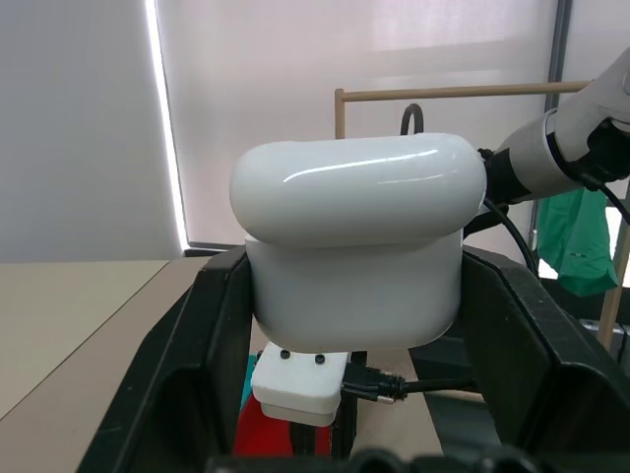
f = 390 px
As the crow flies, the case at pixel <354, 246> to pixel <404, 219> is 0.014 m.
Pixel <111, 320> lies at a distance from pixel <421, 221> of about 0.519 m.
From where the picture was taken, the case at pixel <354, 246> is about 0.085 m away.
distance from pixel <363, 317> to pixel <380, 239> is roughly 0.021 m
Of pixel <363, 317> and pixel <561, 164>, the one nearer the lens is pixel <363, 317>.
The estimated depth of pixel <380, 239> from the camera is 0.080 m.
